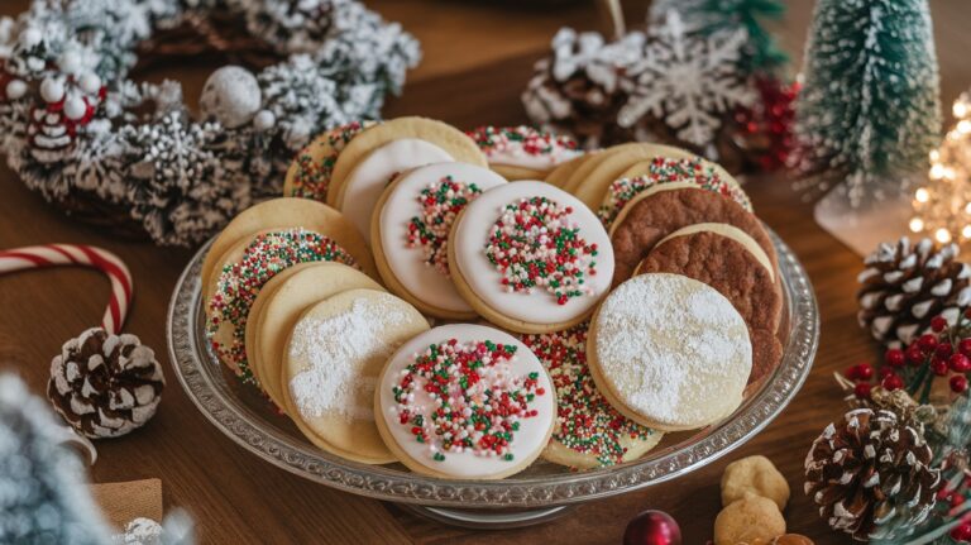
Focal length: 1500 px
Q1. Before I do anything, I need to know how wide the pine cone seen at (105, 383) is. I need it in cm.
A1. Around 4.7 cm, I'd say.

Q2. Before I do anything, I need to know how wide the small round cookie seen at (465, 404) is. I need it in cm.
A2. Around 6.8 cm, I'd say.

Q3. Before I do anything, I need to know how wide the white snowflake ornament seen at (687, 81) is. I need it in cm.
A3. Around 7.3 cm, I'd say.

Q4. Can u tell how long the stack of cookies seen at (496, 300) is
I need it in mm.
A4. Maybe 233 mm.

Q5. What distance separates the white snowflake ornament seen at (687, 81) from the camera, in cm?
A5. Roughly 79.9 cm from the viewpoint.

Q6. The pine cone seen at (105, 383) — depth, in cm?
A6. 63.1 cm, roughly.

